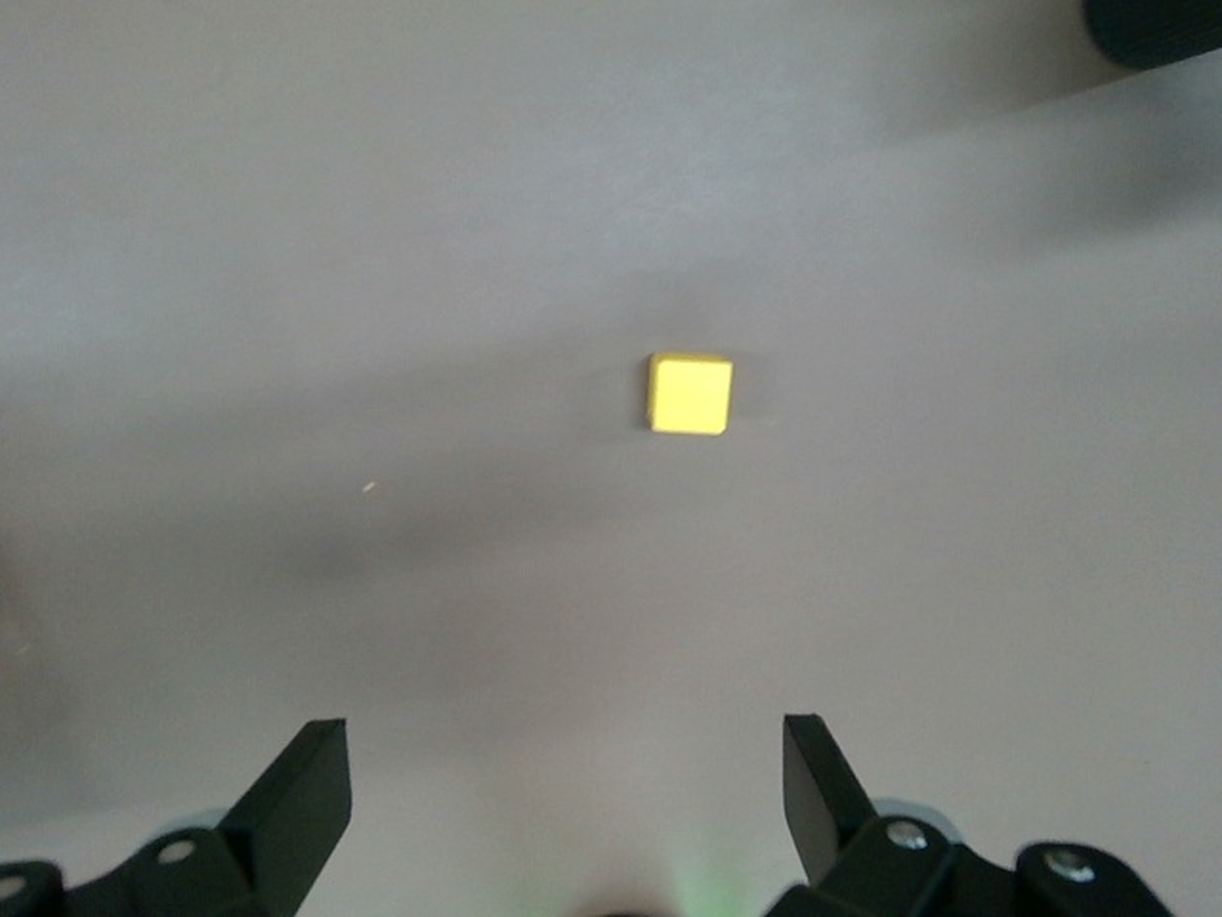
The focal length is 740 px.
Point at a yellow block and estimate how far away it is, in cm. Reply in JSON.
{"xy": [690, 396], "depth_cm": 50.9}
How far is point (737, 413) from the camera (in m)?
0.56
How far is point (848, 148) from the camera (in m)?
0.51
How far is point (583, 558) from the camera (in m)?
0.59
